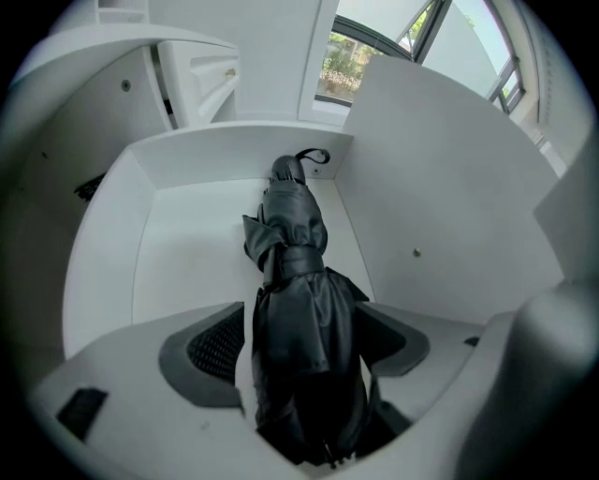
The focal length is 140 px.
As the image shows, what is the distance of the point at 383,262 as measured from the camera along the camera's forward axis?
0.510ft

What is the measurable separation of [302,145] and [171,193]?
221 millimetres

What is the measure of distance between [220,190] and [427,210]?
256 millimetres

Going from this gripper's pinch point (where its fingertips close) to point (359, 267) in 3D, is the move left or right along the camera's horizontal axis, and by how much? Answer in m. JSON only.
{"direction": "right", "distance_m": 0.074}

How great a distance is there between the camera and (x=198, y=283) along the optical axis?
140 millimetres

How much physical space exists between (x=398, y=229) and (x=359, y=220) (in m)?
0.06

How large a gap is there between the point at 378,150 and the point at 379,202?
0.211ft

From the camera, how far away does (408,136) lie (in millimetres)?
100

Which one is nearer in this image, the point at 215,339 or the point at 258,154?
the point at 215,339

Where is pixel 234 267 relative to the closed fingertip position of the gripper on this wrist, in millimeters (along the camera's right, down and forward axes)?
(-85, -19, 44)

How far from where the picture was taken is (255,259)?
0.11 meters

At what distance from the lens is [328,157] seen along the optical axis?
0.20 metres

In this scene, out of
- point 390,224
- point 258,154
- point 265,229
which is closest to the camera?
point 265,229

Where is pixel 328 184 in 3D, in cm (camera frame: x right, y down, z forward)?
(4.8, -9.4, 23.5)

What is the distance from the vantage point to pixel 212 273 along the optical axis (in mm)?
147

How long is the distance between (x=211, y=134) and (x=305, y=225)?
0.17 metres

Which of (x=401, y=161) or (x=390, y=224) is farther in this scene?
(x=390, y=224)

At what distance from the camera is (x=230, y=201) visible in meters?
0.19

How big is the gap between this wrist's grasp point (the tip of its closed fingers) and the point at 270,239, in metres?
0.06

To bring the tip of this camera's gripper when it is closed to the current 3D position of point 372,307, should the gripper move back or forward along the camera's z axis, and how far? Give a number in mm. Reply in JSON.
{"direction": "back", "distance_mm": 21}

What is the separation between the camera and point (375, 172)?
5.96 inches

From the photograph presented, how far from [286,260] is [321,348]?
0.06 meters

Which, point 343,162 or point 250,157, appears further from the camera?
point 343,162

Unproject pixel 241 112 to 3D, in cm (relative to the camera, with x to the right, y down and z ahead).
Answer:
(-28.6, -61.7, 52.3)

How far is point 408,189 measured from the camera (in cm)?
11.5

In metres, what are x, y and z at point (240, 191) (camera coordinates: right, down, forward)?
(-0.090, -0.069, 0.195)

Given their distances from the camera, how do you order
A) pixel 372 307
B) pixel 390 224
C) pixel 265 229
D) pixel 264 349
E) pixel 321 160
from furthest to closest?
pixel 321 160, pixel 390 224, pixel 265 229, pixel 372 307, pixel 264 349
